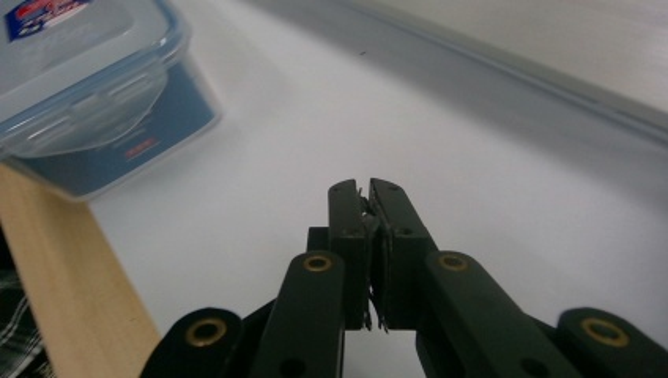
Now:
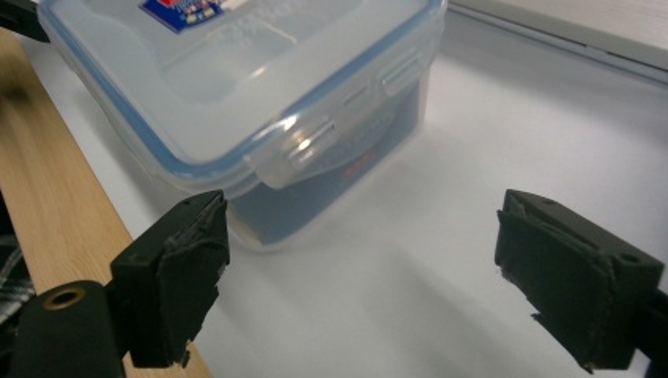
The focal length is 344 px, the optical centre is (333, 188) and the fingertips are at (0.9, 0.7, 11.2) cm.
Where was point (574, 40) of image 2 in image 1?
[586, 96]
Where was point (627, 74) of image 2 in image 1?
[637, 134]
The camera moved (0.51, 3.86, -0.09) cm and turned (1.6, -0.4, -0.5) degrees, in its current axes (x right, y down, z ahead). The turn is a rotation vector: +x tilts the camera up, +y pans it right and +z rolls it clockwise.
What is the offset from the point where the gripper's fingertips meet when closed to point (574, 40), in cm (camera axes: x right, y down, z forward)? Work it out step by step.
Same point in image 1: (586, 96)
Lens distortion: small
With the camera's turn undone = (586, 96) rotated by (-1.6, 0.4, 0.5) degrees = (589, 108)
Shift in y = 108 − 40 = 68 px
Pixels from centre = 108 − 188 = -80 px
Depth = (focal length × move down − pixels from centre × move ahead) / shift = (344 × 3.86 − (-80) × (-0.09)) / 68 = (1327.84 − 7.2) / 68 = 1320.64 / 68 = 19.4 cm
Right of the camera ≈ 13.8 cm
Down from the camera ≈ -8.5 cm
Offset = (right, down, depth) − fingertips = (13.8, -8.5, 19.4) − (0.9, 0.7, 11.2) = (12.9, -9.2, 8.2) cm
Is that point where the fingertips would close? no
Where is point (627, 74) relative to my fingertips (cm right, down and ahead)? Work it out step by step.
Same point in image 1: (637, 134)
Lens distortion: small
With the camera's turn undone = (637, 134) rotated by (-1.6, 0.4, 0.5) degrees = (641, 146)
Shift in y = 146 − 74 = 72 px
Pixels from centre = 146 − 188 = -42 px
Depth = (focal length × move down − pixels from centre × move ahead) / shift = (344 × 3.86 − (-42) × (-0.09)) / 72 = (1327.84 − 3.78) / 72 = 1324.06 / 72 = 18.4 cm
Right of the camera ≈ 15.9 cm
Down from the camera ≈ -6.2 cm
Offset = (right, down, depth) − fingertips = (15.9, -6.2, 18.4) − (0.9, 0.7, 11.2) = (15.0, -6.9, 7.2) cm
Is that point where the fingertips would close? no
